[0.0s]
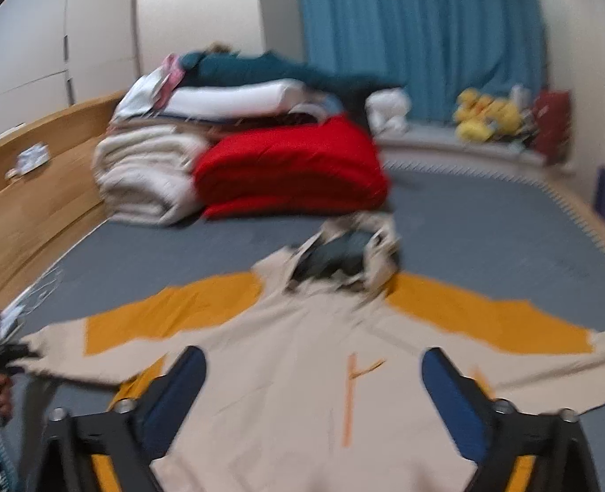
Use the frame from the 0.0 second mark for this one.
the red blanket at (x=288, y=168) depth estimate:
0.69m
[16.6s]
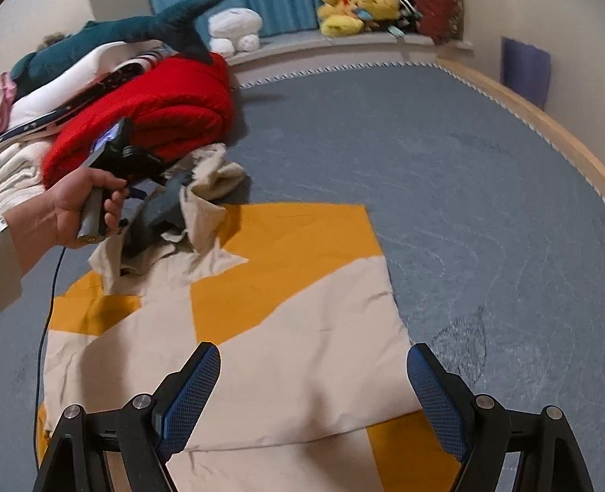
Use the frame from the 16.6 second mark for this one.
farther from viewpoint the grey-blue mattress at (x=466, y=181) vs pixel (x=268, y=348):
the grey-blue mattress at (x=466, y=181)
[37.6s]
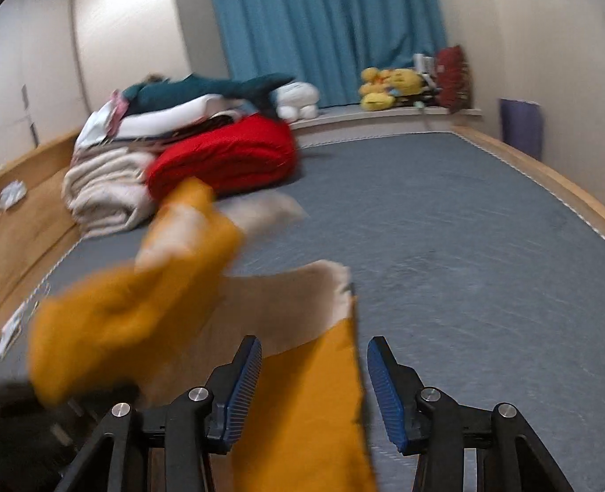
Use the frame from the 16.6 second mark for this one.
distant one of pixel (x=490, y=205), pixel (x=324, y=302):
pixel (x=490, y=205)
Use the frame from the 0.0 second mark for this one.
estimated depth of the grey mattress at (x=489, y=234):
0.58m
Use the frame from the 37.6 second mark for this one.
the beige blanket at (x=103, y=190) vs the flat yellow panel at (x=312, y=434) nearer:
the flat yellow panel
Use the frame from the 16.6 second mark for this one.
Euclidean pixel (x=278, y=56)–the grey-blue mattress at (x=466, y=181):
0.85m
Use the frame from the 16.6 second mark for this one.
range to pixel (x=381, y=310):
0.26m
